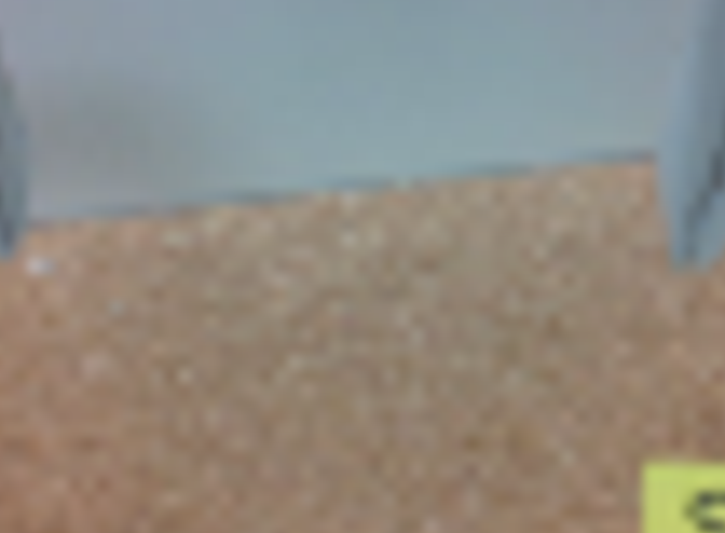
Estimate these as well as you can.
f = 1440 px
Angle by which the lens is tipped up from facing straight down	44 degrees
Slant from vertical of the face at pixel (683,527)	86 degrees
